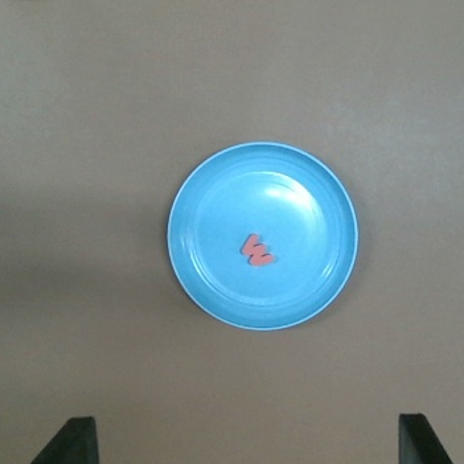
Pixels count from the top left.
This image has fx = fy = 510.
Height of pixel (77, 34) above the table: 0mm
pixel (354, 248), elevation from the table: 25mm
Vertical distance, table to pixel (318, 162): 28mm
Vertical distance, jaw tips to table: 396mm
